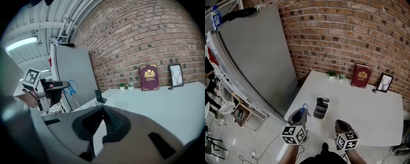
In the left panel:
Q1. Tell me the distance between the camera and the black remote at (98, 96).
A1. 0.284 m

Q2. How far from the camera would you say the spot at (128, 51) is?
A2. 0.438 m

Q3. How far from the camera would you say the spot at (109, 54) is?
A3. 0.589 m

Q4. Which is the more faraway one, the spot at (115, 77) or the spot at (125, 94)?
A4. the spot at (115, 77)

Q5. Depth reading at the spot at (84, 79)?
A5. 0.665 m

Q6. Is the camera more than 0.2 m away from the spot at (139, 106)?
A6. yes

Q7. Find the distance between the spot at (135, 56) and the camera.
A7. 0.411 m

